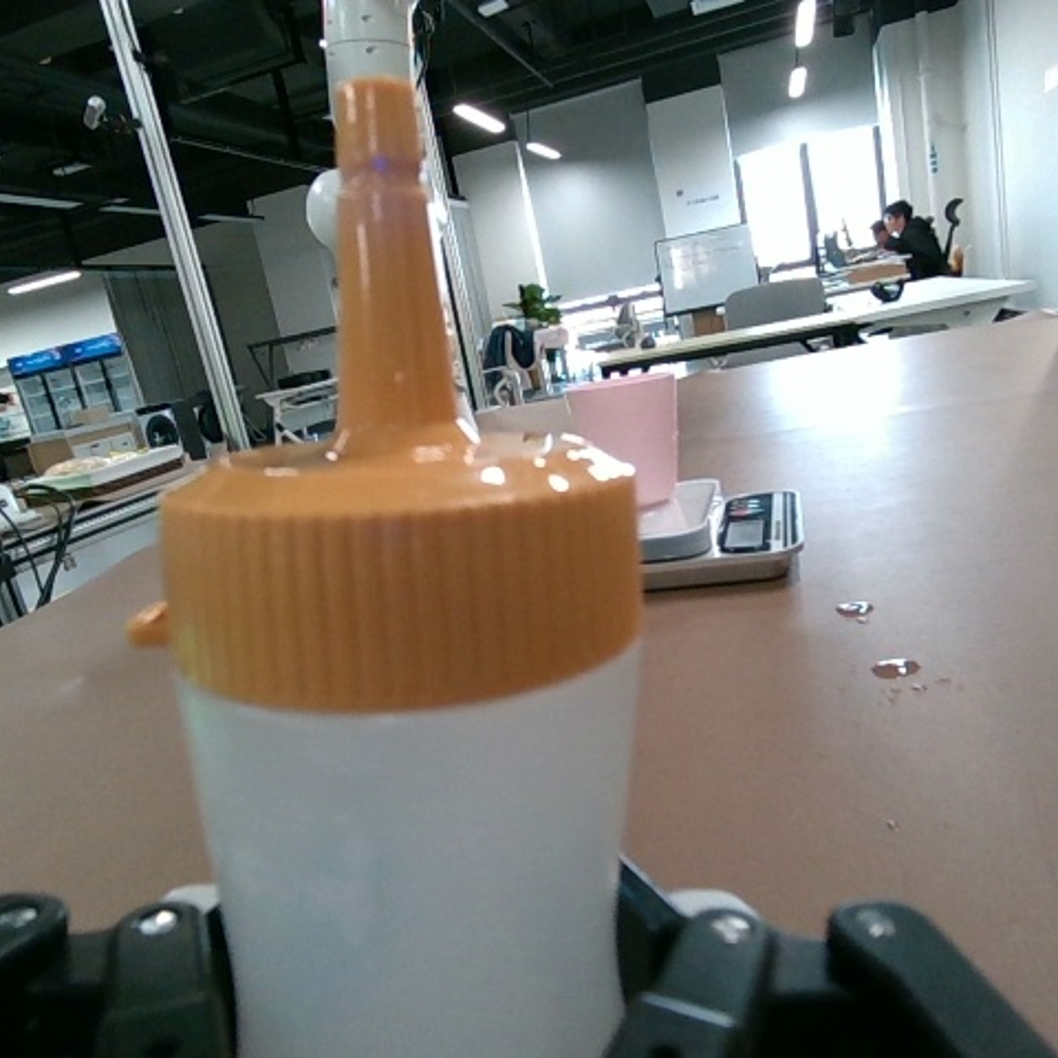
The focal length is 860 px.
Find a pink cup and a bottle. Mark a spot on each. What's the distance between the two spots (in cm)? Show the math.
Pink cup: pixel (627, 417), depth ≈ 54.4 cm
Bottle: pixel (397, 618), depth ≈ 7.3 cm
Gap in the image plane ≈ 11.0 cm
Depth gap = 54.4 - 7.3 = 47.1 cm
Distance = sqrt(gap in the image plane^2 + depth gap^2) = sqrt(11.0^2 + 47.1^2) = 48.4 cm
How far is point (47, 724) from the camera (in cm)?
49.8
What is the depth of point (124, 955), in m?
0.103
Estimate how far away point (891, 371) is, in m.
1.239
